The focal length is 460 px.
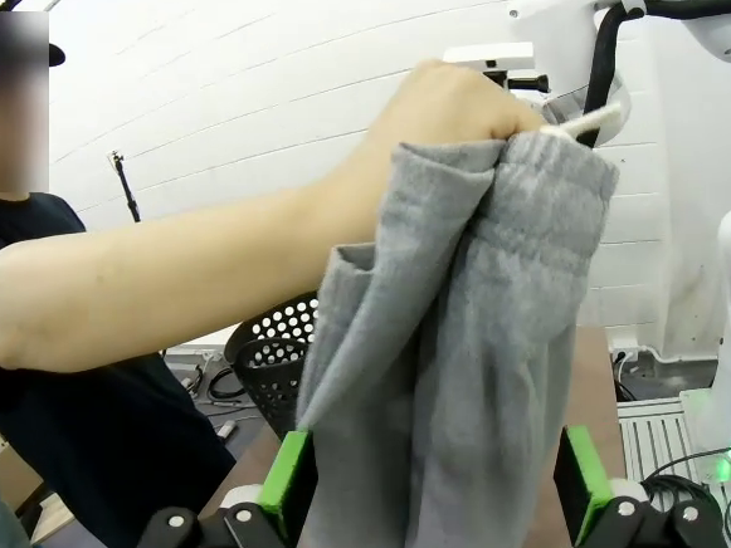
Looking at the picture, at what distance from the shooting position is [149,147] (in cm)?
220.6

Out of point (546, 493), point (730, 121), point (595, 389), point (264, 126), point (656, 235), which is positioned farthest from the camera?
point (264, 126)

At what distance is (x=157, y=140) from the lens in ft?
7.112

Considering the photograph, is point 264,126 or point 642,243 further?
point 264,126

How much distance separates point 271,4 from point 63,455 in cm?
190.5

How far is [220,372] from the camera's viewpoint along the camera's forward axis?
2638 millimetres

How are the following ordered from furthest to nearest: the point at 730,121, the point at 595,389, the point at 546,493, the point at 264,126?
the point at 264,126 > the point at 730,121 > the point at 595,389 > the point at 546,493

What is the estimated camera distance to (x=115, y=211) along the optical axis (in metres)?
2.474

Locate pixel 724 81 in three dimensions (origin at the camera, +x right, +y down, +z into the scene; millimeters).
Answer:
(1344, -738, 1209)

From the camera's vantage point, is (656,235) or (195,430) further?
(656,235)

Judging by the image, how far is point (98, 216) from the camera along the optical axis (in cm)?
255.2

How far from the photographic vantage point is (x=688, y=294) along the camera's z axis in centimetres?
161.1

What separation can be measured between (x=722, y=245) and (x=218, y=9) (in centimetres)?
212.3

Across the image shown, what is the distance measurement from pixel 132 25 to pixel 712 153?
2765 mm

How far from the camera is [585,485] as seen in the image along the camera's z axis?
0.096m

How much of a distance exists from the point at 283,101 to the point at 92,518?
177.3 cm

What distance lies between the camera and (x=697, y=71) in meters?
1.244

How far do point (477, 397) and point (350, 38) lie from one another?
186.5 centimetres

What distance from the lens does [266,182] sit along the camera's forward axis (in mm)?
2043

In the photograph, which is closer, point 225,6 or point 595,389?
point 595,389

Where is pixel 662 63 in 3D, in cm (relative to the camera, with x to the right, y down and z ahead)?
(109.4, -78.6, 129.9)

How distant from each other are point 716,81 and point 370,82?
4.560ft

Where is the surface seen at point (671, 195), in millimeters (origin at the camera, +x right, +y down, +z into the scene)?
(1200, -319, 1491)
